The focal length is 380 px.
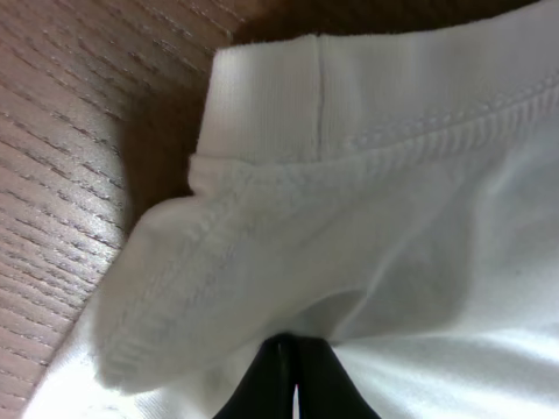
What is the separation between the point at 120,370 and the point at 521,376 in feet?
0.382

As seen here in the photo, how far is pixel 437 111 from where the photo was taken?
73 millimetres

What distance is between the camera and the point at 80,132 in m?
0.073

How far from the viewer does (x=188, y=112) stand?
2.88 inches

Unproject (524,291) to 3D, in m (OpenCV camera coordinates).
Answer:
(0.062, 0.021, 0.093)

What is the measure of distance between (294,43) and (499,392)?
0.121 metres

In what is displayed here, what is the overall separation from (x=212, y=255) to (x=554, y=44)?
8.0cm

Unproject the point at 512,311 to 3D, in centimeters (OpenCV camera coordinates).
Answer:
(6.2, 2.7, 9.6)

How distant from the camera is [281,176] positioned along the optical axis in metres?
0.075

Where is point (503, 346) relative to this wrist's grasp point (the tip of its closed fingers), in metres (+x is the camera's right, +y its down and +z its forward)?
(0.061, 0.005, 0.010)

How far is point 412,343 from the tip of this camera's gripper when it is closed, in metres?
0.033

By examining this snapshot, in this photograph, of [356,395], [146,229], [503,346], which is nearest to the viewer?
[356,395]

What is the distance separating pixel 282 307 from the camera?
91 millimetres

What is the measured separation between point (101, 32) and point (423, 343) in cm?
10.3

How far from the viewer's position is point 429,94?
7.2 cm

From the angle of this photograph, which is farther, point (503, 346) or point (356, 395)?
point (503, 346)

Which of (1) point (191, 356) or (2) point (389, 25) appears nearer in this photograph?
(2) point (389, 25)

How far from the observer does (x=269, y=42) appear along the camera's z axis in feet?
0.223

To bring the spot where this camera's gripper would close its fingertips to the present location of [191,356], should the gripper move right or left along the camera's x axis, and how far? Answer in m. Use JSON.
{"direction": "left", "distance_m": 0.025}

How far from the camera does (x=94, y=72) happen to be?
0.069 meters

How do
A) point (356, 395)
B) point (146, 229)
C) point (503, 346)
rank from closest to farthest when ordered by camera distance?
point (356, 395), point (146, 229), point (503, 346)

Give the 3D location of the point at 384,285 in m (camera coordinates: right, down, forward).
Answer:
(0.025, 0.018, 0.089)

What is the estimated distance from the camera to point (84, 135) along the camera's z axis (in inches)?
2.88

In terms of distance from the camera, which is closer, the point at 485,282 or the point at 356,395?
the point at 356,395

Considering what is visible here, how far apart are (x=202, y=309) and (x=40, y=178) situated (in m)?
0.043

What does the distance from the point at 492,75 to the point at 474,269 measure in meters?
0.044
